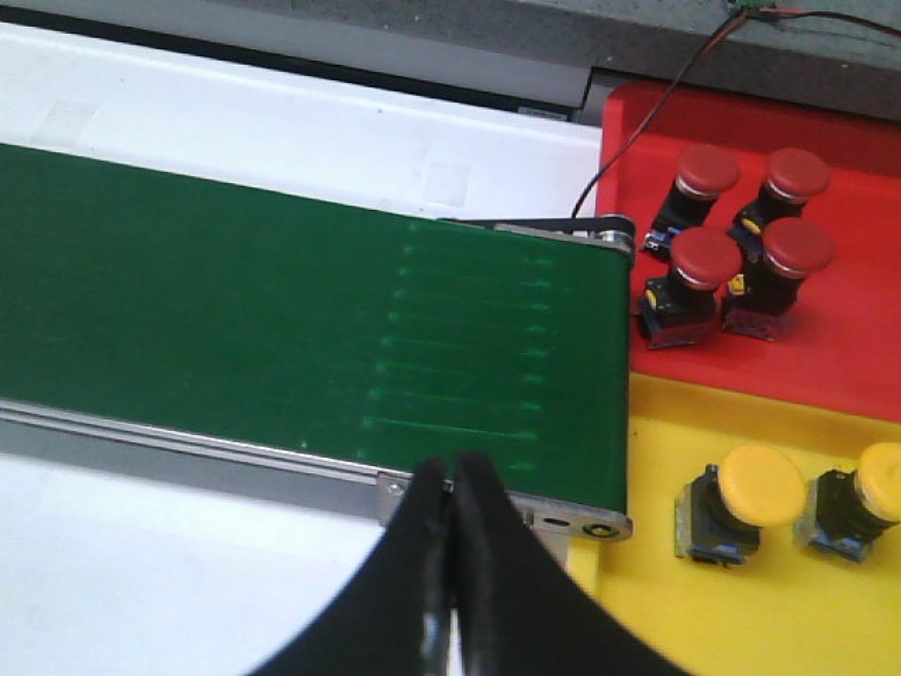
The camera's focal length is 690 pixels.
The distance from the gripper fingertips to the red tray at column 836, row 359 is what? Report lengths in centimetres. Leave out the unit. 39.4
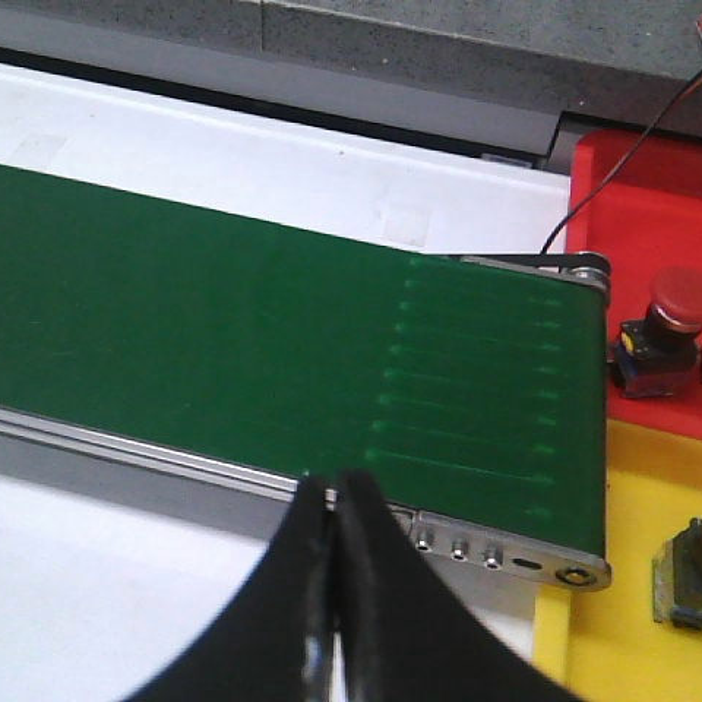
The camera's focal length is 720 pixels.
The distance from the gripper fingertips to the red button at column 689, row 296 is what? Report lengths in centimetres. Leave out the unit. 30.8
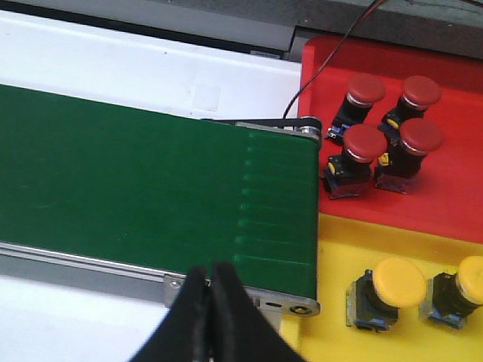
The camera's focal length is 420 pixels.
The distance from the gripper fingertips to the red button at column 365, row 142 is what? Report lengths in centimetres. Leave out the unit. 29.5
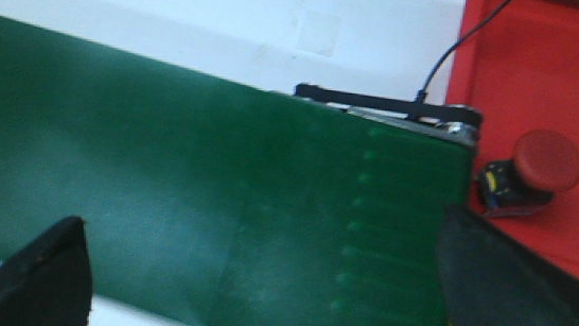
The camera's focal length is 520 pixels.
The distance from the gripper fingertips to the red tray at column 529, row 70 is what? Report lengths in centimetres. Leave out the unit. 36.4
